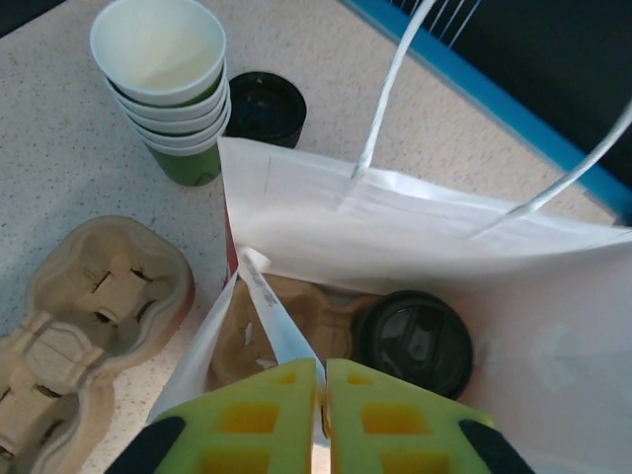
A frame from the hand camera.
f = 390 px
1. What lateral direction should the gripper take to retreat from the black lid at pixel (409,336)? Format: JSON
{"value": "left"}
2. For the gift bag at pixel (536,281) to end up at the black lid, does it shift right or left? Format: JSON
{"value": "left"}
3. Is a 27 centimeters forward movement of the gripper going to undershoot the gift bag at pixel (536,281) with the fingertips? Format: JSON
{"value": false}
